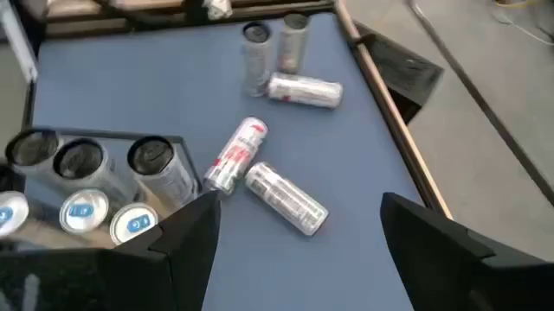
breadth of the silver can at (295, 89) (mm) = 56
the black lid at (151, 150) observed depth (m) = 0.33
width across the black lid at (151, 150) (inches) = 2
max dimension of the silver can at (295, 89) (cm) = 16
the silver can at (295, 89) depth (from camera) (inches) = 23
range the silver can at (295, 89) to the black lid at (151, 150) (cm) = 35
